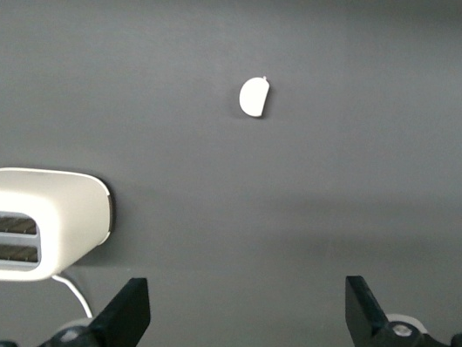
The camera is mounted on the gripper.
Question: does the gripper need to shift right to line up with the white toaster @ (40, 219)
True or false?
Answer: false

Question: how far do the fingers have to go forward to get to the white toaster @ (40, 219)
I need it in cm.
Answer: 28.4 cm

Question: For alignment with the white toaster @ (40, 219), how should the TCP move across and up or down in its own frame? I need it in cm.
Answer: left by 29.8 cm / down by 2.8 cm

